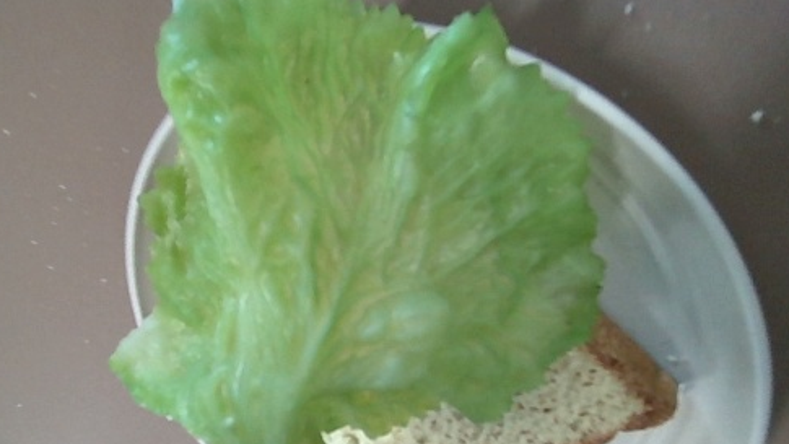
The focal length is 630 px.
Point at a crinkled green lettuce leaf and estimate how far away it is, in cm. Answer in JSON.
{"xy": [370, 217], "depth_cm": 12.1}
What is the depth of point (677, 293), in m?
0.154
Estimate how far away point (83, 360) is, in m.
0.326
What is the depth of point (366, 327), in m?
0.124
